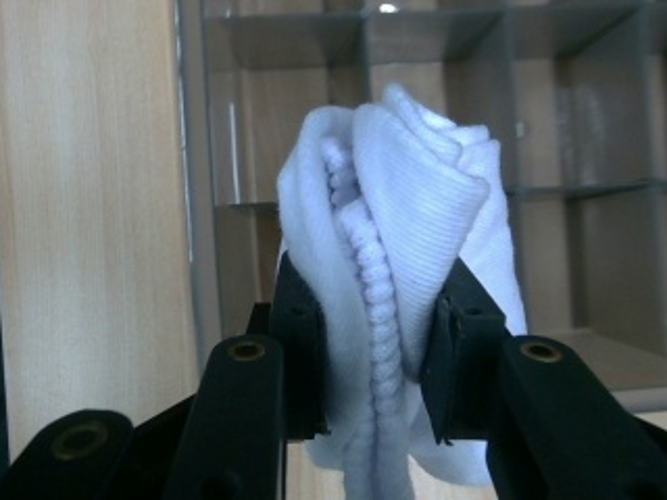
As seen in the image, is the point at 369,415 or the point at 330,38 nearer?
the point at 369,415

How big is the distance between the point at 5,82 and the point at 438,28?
0.696 ft

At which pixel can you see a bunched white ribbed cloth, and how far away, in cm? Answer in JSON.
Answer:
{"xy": [407, 196], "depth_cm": 8.2}

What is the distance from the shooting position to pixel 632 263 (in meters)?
0.207

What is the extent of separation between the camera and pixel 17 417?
0.723ft

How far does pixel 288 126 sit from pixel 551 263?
154 mm

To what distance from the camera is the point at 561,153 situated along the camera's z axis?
0.240 metres

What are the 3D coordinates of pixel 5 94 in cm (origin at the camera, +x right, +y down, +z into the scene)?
(-16.4, -7.8, 22.2)

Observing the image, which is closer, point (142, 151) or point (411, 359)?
point (411, 359)

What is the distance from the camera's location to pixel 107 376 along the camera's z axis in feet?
0.736

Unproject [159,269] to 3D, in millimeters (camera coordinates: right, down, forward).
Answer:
(-88, 10, 228)

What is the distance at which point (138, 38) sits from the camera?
0.748ft

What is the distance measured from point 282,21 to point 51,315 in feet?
0.584

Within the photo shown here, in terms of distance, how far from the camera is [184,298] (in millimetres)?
229

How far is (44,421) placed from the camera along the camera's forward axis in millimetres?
222

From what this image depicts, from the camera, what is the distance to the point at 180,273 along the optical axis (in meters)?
0.229

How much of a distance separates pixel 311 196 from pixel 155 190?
0.166m

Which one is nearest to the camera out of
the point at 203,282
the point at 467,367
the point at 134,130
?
the point at 467,367
